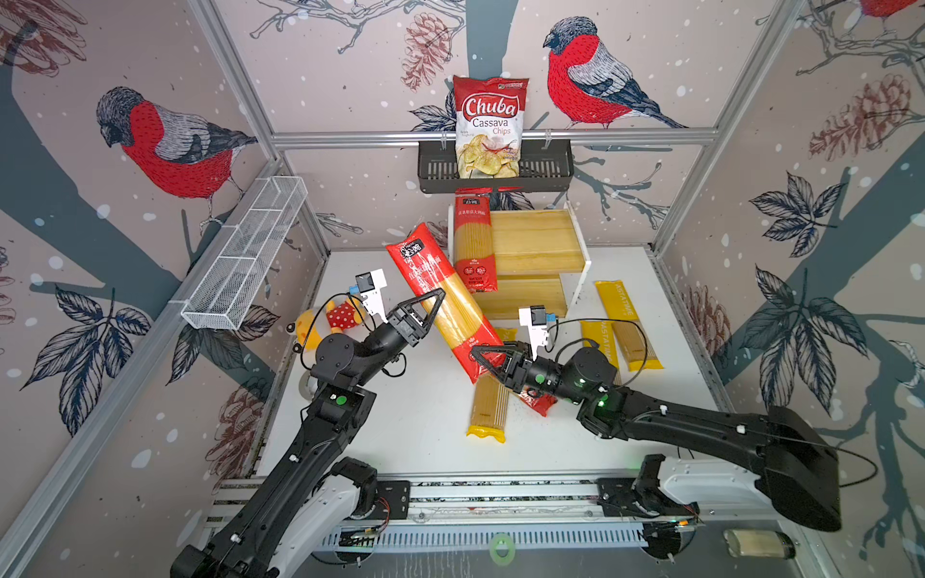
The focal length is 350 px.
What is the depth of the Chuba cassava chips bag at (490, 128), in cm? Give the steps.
Opposite edges: (490, 77), (490, 179)
Physical size ≈ 24.3 cm
Size in the image = 179 - 77 = 102 px
Depth = focal length * physical size / size in the image = 350 * 24.3 / 102 = 83.4 cm
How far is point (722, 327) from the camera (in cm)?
96.0
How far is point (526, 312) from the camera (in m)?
0.604
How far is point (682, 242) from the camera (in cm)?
121.4
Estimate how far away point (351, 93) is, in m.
0.902
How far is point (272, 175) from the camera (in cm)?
93.6
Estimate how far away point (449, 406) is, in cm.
89.2
